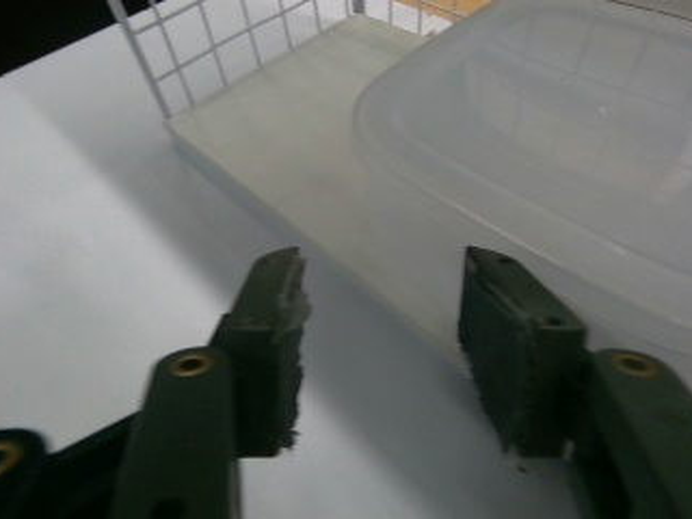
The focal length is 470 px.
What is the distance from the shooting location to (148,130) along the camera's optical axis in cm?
28.1

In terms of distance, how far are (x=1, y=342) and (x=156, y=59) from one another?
0.214 meters

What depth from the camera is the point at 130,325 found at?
0.655 feet

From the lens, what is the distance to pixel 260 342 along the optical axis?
0.074 m

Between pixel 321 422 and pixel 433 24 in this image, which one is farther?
pixel 433 24

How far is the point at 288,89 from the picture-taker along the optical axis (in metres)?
0.266

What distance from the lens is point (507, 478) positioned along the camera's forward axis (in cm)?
15.0

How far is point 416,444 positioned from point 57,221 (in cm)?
20.9

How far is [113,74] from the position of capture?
0.323 metres

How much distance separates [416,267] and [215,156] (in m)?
0.122

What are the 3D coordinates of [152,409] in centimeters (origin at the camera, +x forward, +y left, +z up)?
(6.1, 2.5, -2.0)

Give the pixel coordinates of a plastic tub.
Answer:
(632, 163)

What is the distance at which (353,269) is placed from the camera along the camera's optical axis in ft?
0.608

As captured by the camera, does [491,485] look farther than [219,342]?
Yes

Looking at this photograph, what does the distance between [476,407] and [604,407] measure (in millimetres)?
105

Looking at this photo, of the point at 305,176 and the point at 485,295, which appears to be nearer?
the point at 485,295

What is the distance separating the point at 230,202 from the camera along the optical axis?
237mm

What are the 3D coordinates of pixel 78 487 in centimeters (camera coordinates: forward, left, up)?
(6.3, 3.6, -3.1)
